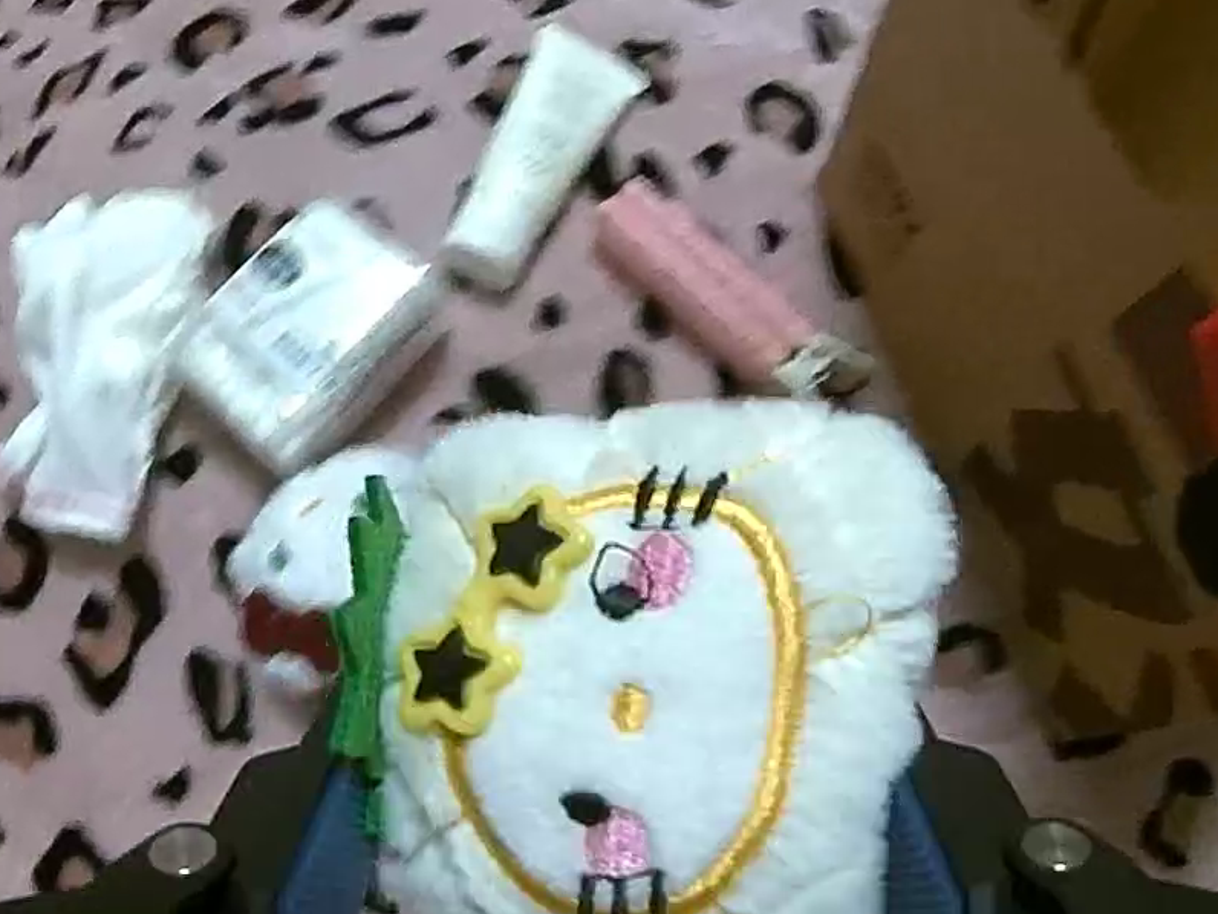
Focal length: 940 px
Q: Of the white packet at (325,332) or the white glove, which one would someone be wrong to call the one on the left in this photo?
A: The white packet
Q: For someone standing in front of the camera and facing it, is the white glove to their left or right?
A: Right
Q: If pixel rows were numbered from the bottom of the photo upward, which of the white packet at (325,332) or the white plush toy would sit on a lower-numbered row?
A: The white plush toy
Q: If the picture were rotated 270 degrees clockwise, would the white packet at (325,332) appear above or below the white tube?
A: Below
Q: Is the claim 'the white packet at (325,332) is nearer the camera than the white plush toy' true?
A: No
